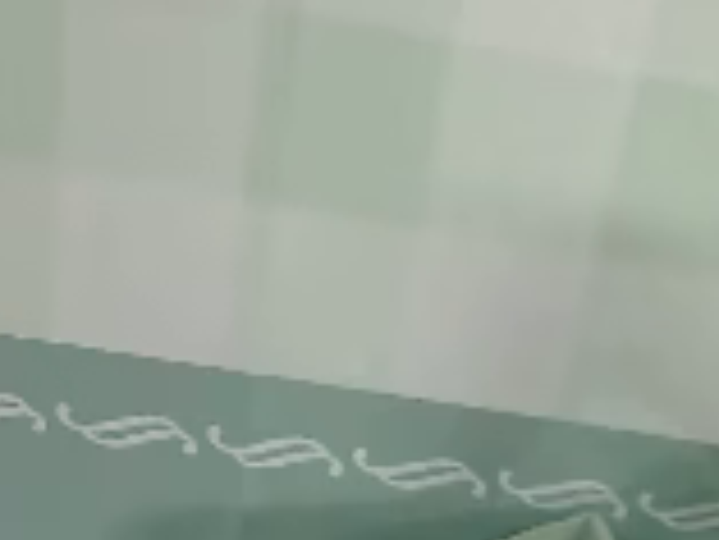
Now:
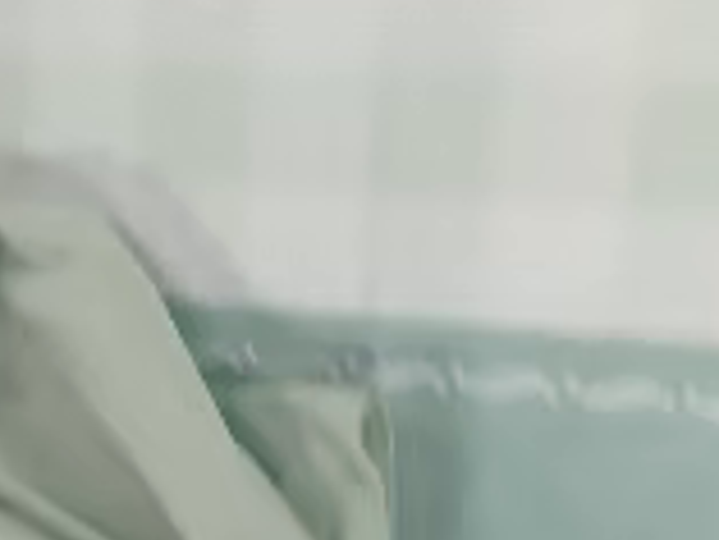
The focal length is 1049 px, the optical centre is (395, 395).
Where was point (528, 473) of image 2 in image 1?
out of view
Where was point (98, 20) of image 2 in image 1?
out of view
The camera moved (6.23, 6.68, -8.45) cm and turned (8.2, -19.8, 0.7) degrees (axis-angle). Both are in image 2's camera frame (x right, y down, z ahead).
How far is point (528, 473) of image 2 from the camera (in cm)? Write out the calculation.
Same point in image 1: out of view, so can't triangulate
Depth ≈ 34.4 cm
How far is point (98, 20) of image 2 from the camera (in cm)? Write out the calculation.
Same point in image 1: out of view, so can't triangulate
Depth ≈ 35.3 cm
